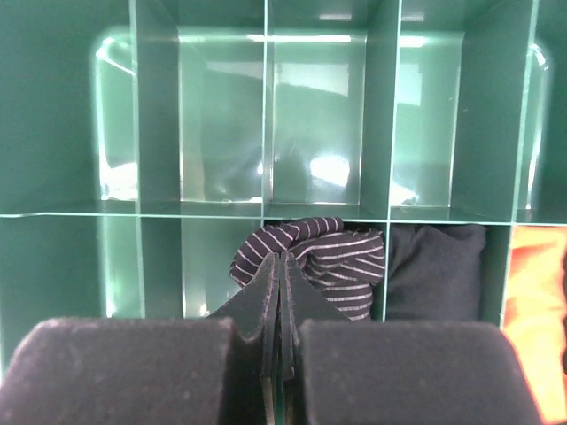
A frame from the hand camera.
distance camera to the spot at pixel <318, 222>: 6 in
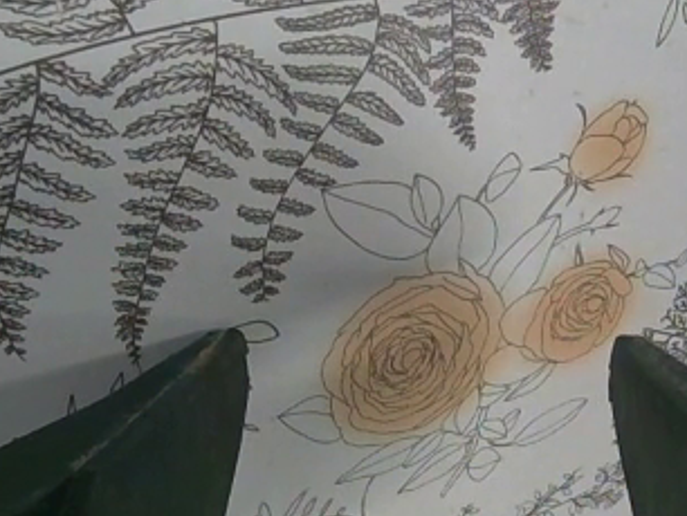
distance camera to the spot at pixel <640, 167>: 7 in
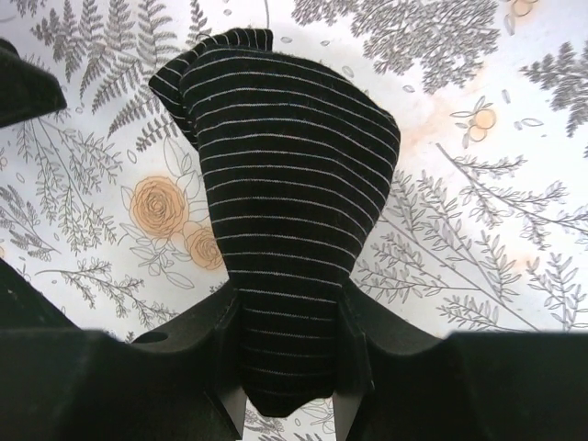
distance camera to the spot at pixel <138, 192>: 9 in
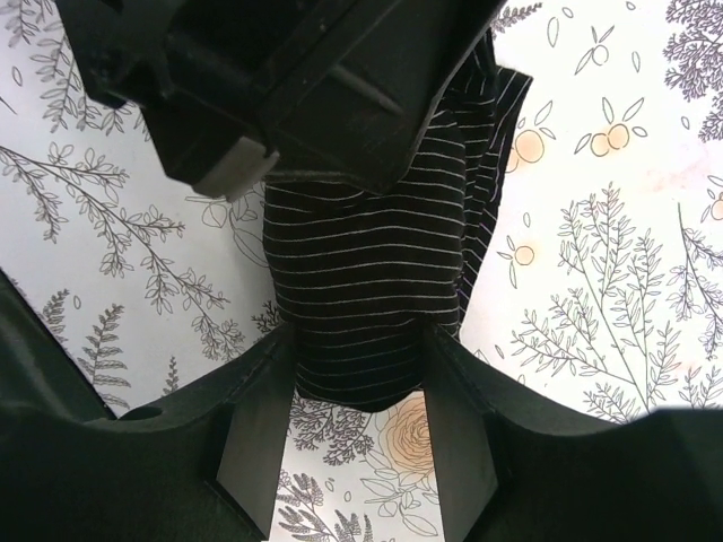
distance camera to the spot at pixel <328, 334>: 6 in
